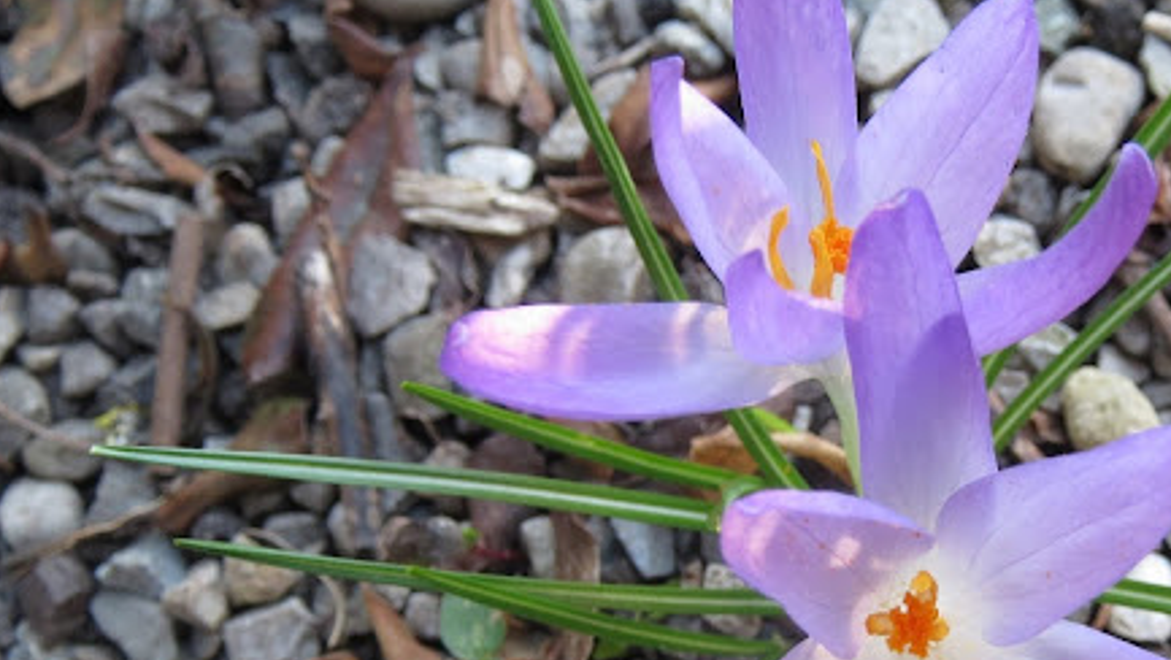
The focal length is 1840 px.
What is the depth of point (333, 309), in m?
0.231
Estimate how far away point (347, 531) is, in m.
0.222
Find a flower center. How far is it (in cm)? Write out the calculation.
Pixel: (818, 239)
Edge pixels: (809, 293), (818, 142)
Span in the image = √((818 − 809)² + (293 − 142)²) = 151 px
Actual span ≈ 1.4 cm
Depth = focal length × actual span / span in the image = 1840 × 1.4 / 151 = 17.1 cm
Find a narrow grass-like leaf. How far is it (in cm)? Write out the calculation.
Pixel: (436, 485)
Edge pixels: (96, 447), (718, 517)
Span in the image = √((718 − 96)² + (517 − 447)²) = 626 px
Actual span ≈ 6.2 cm
Depth = focal length × actual span / span in the image = 1840 × 6.2 / 626 = 18.2 cm
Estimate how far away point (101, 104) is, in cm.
25.3
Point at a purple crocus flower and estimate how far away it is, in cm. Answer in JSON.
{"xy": [956, 639], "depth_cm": 15.8}
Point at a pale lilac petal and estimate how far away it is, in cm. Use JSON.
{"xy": [788, 20], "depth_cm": 16.3}
